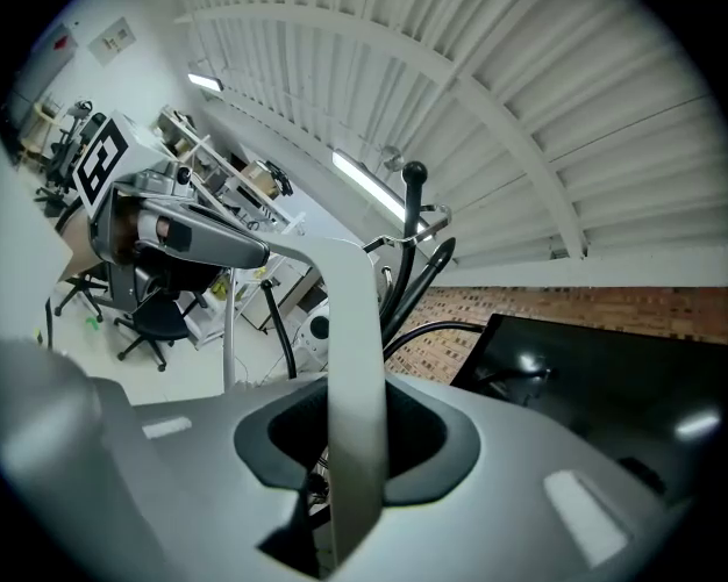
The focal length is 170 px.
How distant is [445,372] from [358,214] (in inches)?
85.29

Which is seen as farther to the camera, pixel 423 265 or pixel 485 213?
pixel 423 265

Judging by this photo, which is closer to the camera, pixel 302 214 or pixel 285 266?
pixel 302 214

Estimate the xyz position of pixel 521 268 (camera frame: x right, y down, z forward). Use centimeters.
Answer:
(124.4, -16.8, 111.1)

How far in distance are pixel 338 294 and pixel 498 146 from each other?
4.604 ft

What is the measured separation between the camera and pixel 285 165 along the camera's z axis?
2117 mm

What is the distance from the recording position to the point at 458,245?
1856 mm

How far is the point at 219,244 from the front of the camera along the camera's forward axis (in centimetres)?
10.5

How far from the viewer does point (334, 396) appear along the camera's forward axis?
0.084 metres

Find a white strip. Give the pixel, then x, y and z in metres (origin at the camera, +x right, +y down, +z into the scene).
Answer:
(348, 380), at (-0.008, 0.047, 0.086)

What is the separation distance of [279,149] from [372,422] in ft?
10.694

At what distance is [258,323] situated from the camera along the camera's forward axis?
2.916 m

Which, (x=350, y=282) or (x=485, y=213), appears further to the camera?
(x=485, y=213)

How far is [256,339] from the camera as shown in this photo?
261.0cm

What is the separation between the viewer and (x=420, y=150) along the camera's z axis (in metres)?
1.170

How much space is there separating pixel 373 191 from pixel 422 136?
0.594 m

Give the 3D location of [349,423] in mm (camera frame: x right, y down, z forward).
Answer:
(-7, 69, 79)

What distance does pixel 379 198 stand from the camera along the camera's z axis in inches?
55.60
